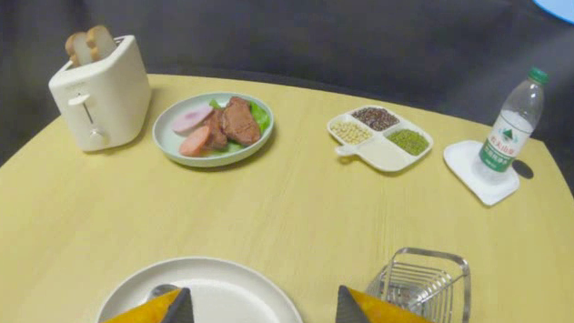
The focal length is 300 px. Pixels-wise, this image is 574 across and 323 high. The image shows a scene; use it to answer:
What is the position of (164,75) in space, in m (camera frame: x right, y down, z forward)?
(-0.334, -0.275, 0.743)

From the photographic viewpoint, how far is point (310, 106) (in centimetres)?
60.8

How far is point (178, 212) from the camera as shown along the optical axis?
1.231ft

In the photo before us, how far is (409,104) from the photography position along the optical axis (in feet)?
2.156

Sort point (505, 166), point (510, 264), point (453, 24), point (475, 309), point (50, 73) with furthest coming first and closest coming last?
point (50, 73) > point (453, 24) > point (505, 166) > point (510, 264) > point (475, 309)

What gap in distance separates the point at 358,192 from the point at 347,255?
0.386ft

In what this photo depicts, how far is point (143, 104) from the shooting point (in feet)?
1.784

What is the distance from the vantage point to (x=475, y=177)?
0.427 metres

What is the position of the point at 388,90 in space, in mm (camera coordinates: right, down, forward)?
(237, -191, 650)

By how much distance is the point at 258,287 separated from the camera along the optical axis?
0.894ft

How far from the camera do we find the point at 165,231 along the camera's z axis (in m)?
0.348

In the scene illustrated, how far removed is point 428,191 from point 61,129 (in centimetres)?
75.9

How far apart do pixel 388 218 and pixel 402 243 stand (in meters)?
0.045

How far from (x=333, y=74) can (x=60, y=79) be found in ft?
1.848

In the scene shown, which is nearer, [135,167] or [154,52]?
[135,167]

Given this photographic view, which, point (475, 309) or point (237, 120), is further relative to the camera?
point (237, 120)

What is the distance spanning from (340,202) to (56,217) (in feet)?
1.398

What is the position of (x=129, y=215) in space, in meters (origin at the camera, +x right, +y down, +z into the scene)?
(-0.216, 0.083, 0.364)

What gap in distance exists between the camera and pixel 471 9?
44.3 centimetres

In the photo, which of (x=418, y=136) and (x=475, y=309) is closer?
(x=475, y=309)

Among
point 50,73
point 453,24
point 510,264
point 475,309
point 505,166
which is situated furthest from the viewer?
point 50,73

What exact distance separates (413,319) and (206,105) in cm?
56.3

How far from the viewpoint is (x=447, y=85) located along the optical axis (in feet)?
1.938
